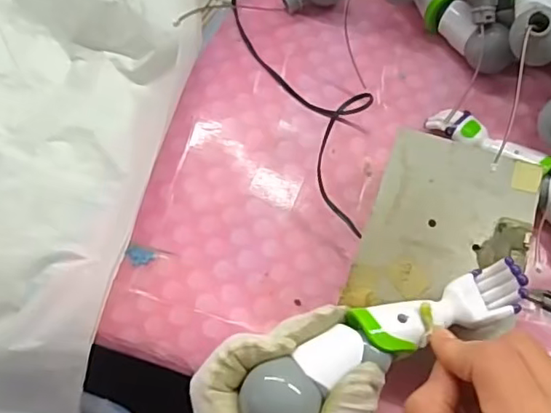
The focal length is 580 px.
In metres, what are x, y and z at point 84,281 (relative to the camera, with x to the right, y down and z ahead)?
(-0.113, 0.046, 0.374)

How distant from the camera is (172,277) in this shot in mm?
374

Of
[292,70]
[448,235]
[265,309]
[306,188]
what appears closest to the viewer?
[448,235]

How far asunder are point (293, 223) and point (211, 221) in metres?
0.05

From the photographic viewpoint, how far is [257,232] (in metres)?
0.38

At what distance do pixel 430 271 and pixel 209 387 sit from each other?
130 mm

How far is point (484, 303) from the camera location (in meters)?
0.29

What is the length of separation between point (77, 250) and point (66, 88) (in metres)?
0.13

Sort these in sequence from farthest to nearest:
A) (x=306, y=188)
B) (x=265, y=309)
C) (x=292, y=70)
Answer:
(x=292, y=70) → (x=306, y=188) → (x=265, y=309)

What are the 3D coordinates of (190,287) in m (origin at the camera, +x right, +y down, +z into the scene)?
(-0.050, 0.050, 0.371)

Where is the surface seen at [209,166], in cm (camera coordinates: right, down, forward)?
(-4.3, -2.7, 40.7)

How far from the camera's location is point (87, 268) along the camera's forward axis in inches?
14.85

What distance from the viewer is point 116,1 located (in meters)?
0.43

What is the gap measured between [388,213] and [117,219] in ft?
0.56

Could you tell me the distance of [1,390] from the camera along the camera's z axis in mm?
377

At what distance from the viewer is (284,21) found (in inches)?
18.25

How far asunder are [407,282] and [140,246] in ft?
0.57

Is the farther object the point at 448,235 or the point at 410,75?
the point at 410,75

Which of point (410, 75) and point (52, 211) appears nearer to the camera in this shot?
point (52, 211)

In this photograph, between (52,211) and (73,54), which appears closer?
(52,211)

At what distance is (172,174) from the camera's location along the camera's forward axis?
40.5 cm

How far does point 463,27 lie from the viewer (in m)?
0.42

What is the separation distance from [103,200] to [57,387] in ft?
0.38
